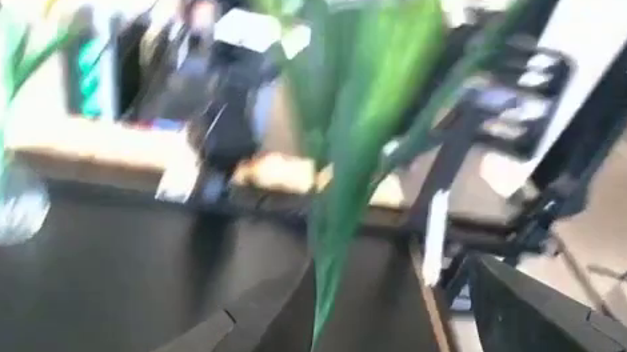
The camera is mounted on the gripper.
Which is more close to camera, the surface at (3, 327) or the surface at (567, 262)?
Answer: The surface at (3, 327)
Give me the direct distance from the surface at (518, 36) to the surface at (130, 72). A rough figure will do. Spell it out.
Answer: Two hundred fourteen centimetres
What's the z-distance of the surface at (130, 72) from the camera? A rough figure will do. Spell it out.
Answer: Two hundred nine centimetres
